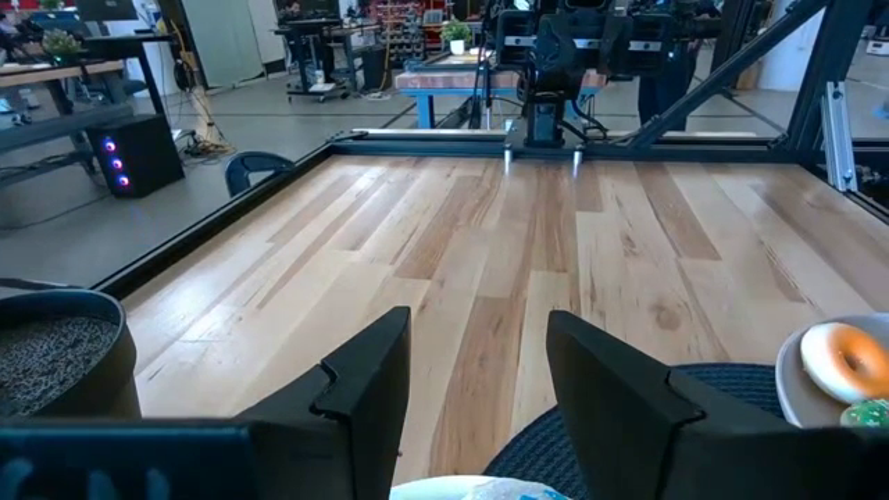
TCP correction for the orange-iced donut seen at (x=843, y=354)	22.3 centimetres right, 9.0 centimetres down
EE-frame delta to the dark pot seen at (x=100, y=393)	15.9 centimetres left, 6.6 centimetres down, 6.2 centimetres forward
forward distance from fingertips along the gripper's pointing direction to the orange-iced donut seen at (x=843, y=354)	13.1 centimetres
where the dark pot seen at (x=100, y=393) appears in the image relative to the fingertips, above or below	below
